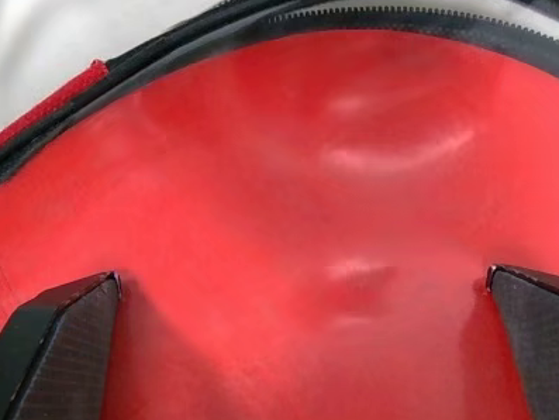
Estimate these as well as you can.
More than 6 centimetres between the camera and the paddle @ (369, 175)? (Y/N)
Y
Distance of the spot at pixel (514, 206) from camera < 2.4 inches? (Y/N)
N
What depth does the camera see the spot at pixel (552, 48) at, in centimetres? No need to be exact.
~13 centimetres
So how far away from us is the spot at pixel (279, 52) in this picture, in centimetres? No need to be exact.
~12 centimetres
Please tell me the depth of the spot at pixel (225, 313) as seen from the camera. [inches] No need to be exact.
~4 inches
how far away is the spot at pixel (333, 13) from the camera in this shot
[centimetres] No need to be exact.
~14 centimetres
